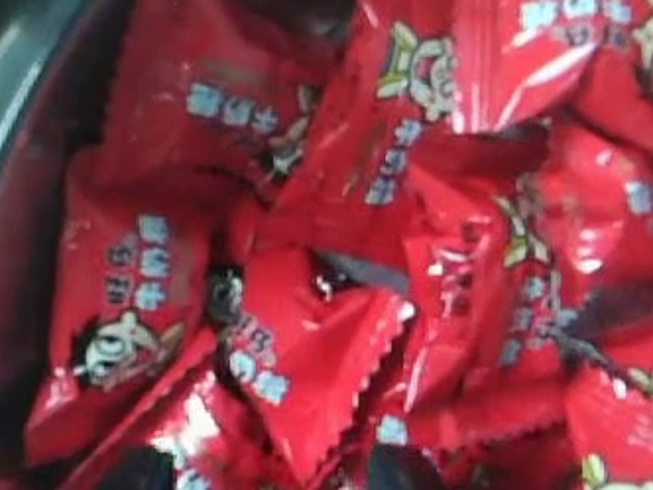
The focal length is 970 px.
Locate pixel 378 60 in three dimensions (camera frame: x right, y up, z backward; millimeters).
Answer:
(7, 25, -130)

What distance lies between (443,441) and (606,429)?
0.021 meters

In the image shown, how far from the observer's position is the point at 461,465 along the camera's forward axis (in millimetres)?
131

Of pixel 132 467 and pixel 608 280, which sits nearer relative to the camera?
pixel 132 467

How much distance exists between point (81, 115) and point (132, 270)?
0.023 metres

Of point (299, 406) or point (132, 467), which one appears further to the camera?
point (299, 406)

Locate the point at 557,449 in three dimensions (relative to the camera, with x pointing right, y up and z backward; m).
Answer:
(0.031, -0.027, -0.132)

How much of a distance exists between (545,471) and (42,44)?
0.086 metres

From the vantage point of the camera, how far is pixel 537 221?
0.422ft

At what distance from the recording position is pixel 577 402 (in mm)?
128

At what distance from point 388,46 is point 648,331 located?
0.050 metres

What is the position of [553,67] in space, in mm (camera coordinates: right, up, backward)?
(28, 22, -124)

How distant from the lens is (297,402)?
134 mm

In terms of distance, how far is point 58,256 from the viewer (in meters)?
0.131

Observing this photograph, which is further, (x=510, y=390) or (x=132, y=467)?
(x=510, y=390)

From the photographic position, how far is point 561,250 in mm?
128

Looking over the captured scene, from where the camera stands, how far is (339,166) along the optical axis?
135 mm

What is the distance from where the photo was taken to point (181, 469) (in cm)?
13.5

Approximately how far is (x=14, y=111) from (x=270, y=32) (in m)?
0.036

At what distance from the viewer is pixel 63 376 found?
5.19 inches

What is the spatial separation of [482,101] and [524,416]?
42 mm
